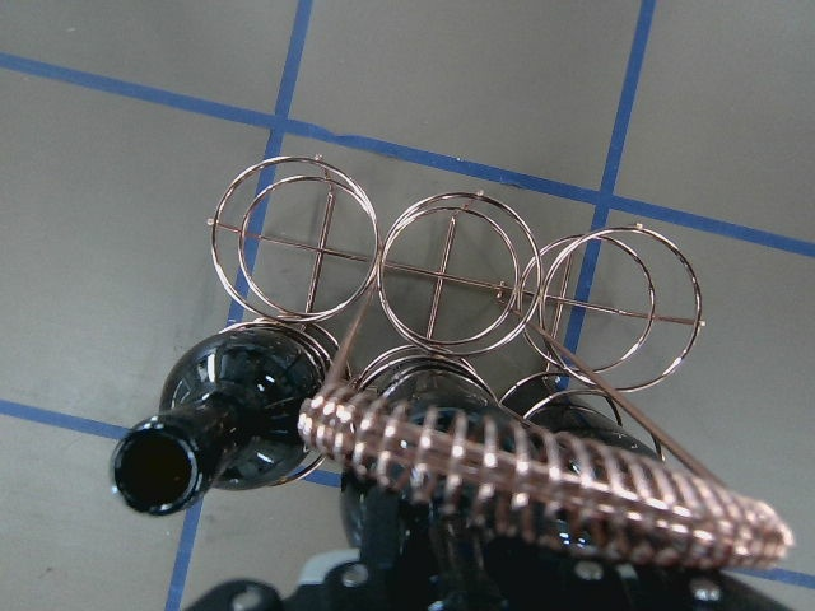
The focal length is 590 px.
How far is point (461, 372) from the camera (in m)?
0.380
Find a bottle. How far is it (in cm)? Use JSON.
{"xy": [222, 432], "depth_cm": 18.7}
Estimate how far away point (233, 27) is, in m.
0.409
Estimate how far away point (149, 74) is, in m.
0.409
